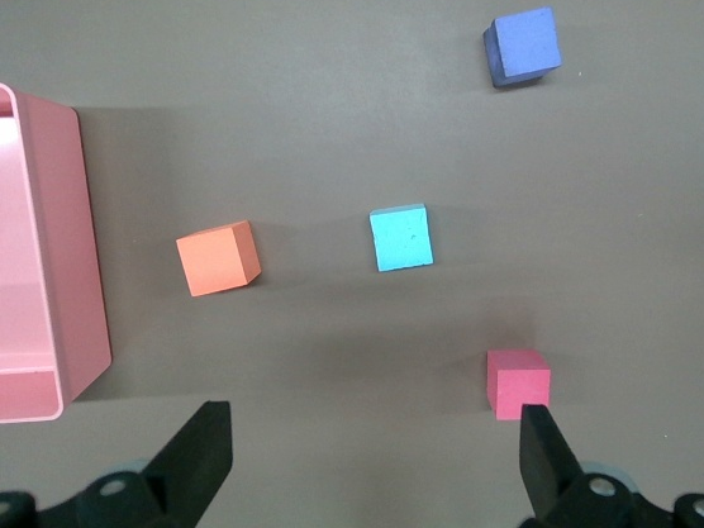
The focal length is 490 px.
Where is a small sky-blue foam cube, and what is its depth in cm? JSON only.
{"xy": [400, 233], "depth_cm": 50.5}
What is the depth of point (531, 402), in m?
0.538
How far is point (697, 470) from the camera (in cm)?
62.4
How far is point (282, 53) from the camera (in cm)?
53.6
